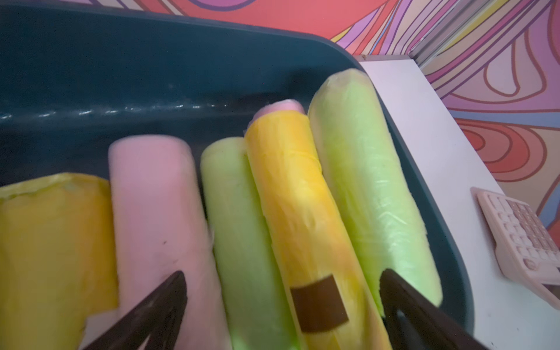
| lateral move to align with the pink roll at (162, 237) | 6 centimeters left. |
| TCP proximity winner the labelled yellow roll at (337, 318) vs the dark teal storage box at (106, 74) | The labelled yellow roll. |
